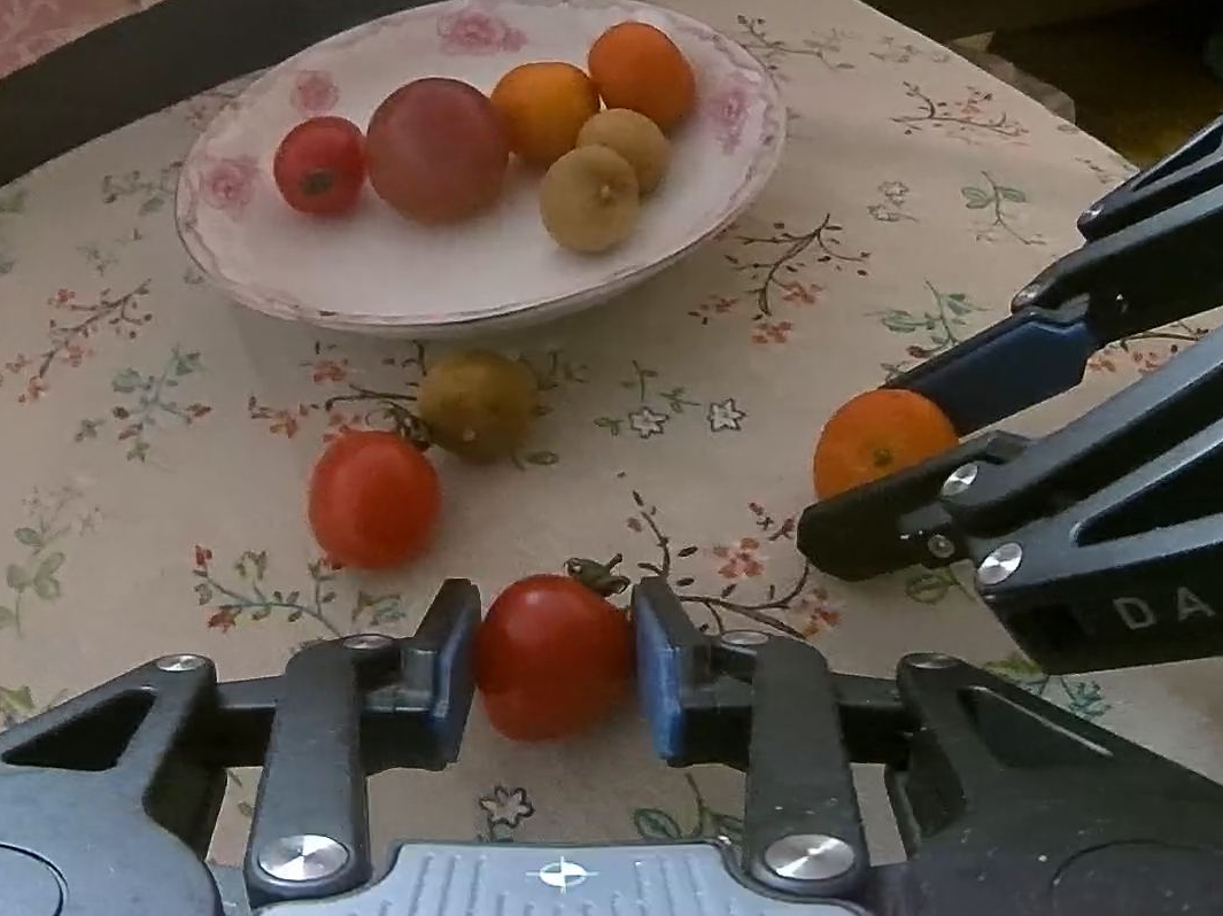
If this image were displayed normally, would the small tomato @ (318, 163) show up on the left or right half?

left

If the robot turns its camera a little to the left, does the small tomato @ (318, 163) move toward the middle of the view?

yes

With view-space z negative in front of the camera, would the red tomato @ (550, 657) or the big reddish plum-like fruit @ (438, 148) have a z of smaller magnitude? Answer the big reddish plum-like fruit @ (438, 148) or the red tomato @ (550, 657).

the red tomato

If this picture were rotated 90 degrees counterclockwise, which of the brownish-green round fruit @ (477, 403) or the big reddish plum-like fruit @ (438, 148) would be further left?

the big reddish plum-like fruit

